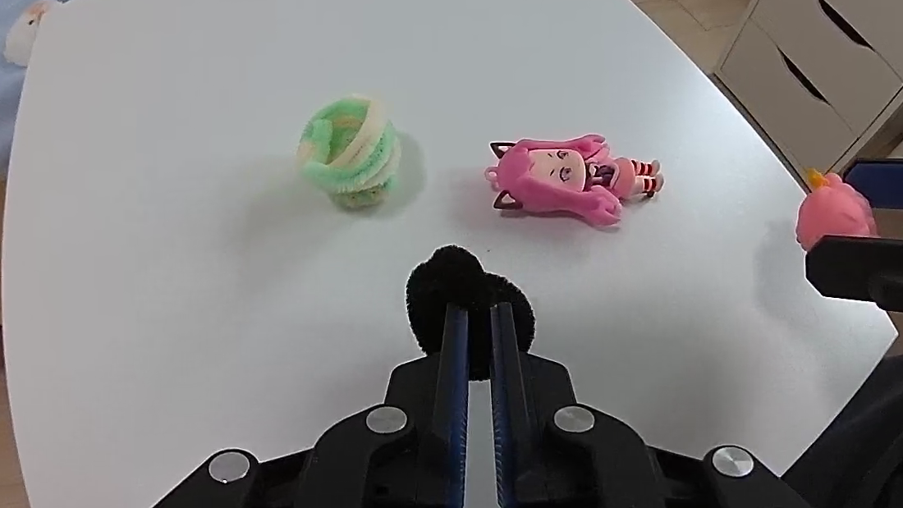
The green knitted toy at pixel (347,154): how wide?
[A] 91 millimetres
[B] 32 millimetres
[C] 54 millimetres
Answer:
[B]
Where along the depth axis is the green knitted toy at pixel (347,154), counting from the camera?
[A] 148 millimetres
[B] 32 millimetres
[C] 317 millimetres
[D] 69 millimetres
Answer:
[A]
